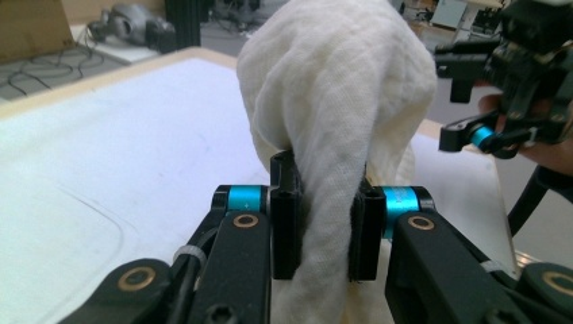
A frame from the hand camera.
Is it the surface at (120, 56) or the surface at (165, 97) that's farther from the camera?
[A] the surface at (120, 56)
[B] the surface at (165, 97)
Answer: [A]
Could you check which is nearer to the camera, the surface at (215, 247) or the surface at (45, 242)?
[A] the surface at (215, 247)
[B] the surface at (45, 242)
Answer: [A]
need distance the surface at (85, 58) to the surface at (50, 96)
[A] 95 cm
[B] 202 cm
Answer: [B]
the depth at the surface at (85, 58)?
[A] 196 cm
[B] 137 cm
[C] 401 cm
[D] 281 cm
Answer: [A]
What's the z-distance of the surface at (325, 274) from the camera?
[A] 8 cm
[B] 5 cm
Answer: [A]
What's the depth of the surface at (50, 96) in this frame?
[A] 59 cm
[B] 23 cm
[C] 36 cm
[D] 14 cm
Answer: [C]
